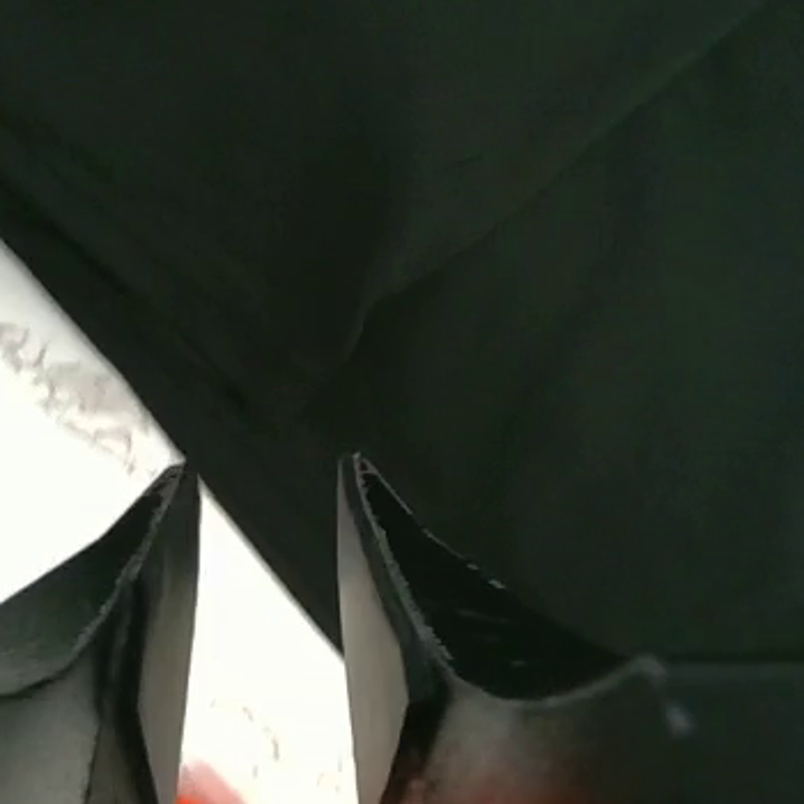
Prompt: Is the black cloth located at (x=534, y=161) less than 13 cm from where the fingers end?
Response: Yes.

